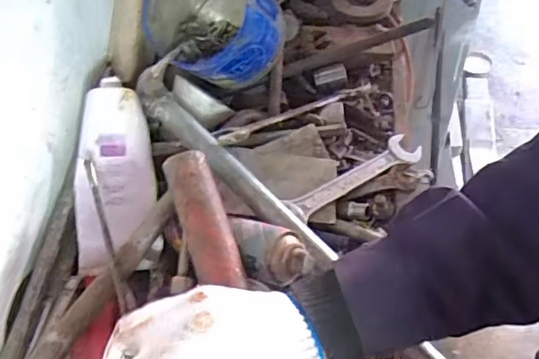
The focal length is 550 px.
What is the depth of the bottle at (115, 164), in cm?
54.5
